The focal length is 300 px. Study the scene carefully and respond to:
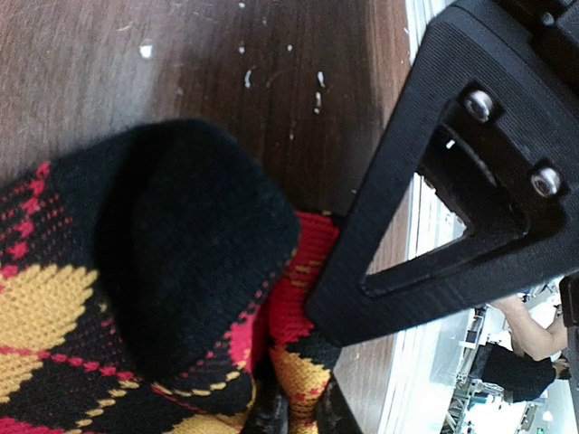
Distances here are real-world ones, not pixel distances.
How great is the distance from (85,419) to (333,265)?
0.065 meters

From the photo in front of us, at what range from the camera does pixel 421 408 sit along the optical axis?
30.7 cm

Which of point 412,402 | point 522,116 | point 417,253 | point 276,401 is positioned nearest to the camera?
point 522,116

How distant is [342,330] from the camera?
72mm

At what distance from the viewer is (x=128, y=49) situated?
1.98 inches

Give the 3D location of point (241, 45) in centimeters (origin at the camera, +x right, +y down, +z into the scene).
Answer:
(-1.6, -5.0, 7.3)

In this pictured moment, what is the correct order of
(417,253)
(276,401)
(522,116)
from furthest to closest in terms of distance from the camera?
(417,253) → (276,401) → (522,116)

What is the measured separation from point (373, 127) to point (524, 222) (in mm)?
89

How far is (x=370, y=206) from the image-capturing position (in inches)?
2.60

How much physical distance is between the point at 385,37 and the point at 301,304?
0.502ft

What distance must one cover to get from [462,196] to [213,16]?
0.099 meters

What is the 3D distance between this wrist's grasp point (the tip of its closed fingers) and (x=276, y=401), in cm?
2.3

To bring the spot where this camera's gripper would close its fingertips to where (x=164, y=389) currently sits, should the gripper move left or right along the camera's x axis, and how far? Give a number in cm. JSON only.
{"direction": "left", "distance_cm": 2.8}

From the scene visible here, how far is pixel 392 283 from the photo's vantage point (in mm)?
70

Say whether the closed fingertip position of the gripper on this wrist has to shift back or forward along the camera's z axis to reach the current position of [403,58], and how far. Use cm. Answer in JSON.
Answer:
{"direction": "forward", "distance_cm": 7.3}

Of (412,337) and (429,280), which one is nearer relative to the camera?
(429,280)

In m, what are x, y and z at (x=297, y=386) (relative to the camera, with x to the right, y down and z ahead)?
(0.000, 0.043, 0.074)

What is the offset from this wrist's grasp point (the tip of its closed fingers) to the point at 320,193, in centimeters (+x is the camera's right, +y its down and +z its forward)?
(0.7, -6.5, 1.5)

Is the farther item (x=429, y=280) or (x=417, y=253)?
(x=417, y=253)

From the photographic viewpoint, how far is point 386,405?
0.202 metres

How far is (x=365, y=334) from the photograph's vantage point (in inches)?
2.76

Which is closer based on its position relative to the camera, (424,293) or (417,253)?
(424,293)

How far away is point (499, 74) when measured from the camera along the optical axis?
0.157 ft

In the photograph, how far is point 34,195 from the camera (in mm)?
36

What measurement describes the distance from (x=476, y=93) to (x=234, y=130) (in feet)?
0.193

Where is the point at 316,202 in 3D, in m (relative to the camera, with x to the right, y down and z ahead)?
(0.007, -0.008, 0.106)
